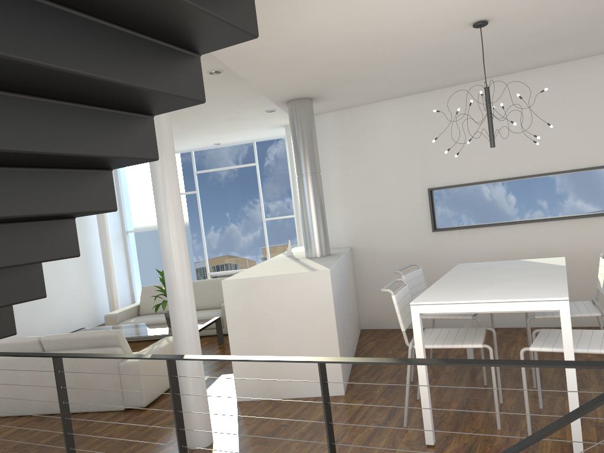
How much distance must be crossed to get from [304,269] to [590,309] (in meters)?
1.81

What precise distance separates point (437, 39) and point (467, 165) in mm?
1688

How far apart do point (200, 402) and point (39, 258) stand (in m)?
1.29

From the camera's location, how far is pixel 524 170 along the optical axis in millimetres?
4484

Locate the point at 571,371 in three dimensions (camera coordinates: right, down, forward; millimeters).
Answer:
(1181, 574, 2289)

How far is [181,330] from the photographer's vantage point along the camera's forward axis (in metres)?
2.88

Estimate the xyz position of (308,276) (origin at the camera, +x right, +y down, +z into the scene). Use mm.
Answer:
(41, 239, 3459)

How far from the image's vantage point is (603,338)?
255cm

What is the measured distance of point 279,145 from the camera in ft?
26.0

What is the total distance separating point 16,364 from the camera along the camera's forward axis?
12.5 ft

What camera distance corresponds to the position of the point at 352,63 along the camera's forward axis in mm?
3543

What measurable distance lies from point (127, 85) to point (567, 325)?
2.00 metres

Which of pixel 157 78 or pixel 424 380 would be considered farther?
pixel 424 380

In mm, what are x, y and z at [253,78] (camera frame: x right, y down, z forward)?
(-334, -1120, 3628)

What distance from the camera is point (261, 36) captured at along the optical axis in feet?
9.23

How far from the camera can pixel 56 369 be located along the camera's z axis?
2.46 metres

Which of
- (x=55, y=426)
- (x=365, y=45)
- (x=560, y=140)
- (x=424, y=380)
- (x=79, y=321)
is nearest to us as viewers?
(x=424, y=380)

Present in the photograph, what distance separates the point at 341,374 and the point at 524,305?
1.47m

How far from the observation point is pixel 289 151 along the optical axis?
6.85 metres

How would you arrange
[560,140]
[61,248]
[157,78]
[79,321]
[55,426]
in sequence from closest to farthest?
[157,78] → [61,248] → [55,426] → [560,140] → [79,321]

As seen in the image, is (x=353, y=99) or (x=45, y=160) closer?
(x=45, y=160)

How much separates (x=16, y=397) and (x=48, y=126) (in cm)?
304

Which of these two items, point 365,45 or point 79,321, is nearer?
point 365,45
